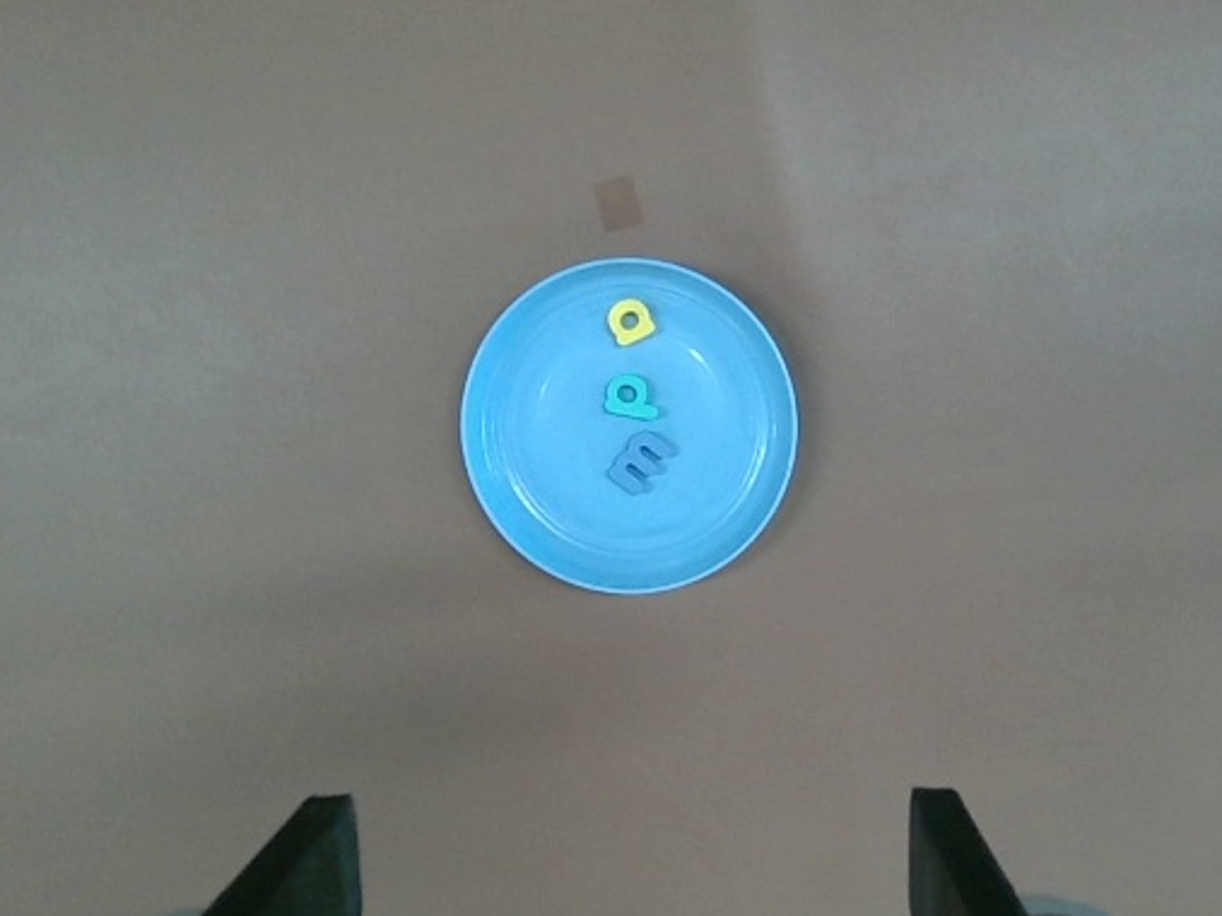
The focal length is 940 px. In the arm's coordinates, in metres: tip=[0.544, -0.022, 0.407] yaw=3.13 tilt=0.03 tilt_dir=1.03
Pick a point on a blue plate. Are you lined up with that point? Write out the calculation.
Blue plate: pixel (717, 495)
Where the gripper would land: (692, 480)
Gap right in the image ≈ 0.014 m
Gap up in the image ≈ -0.009 m
Image right, in the arm's axes = (cos(yaw), sin(yaw)) = (cos(3.13), sin(3.13)) = (-1.000, 0.012)
Image up, in the arm's axes = (-sin(yaw), cos(yaw)) = (-0.012, -1.000)
Move = gap right · image right + gap up · image up = 0.014 · (-1.000, 0.012) + (-0.009) · (-0.012, -1.000) = (-0.014, 0.009) m
Goal = tip + move = (0.544, -0.022) + (-0.014, 0.009) = (0.530, -0.013) m
Distance to move = √((-0.014)² + 0.009²) = 0.017 m
Lined up (within 0.02 m)? 0.017 < 0.02, so yes
